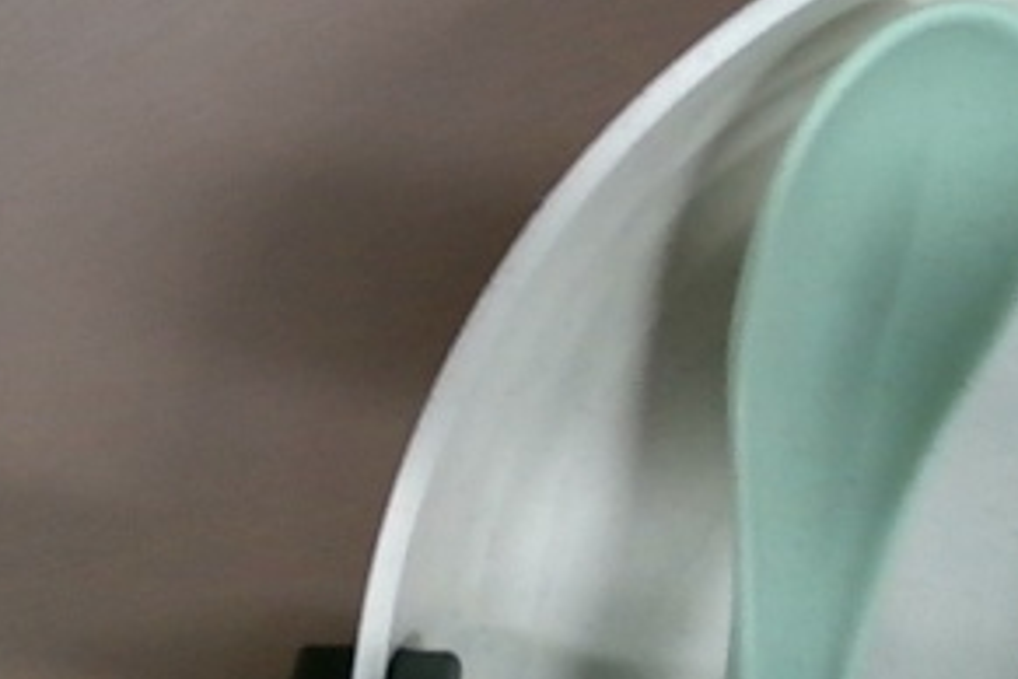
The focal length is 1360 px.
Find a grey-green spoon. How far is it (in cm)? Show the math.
Position in the image: (911, 204)
Edges: (728, 670), (990, 6)
Size in the image = √((990 - 728)² + (670 - 6)²) = 714 px
Actual size ≈ 9.0 cm
Distance from the camera = focal length · actual size / size in the image = 1360 · 9.0 / 714 = 17.1 cm
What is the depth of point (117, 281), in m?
0.177
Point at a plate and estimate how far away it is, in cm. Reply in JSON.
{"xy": [554, 432], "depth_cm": 16.8}
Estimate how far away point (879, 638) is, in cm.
18.4
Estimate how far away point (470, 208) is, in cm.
17.9
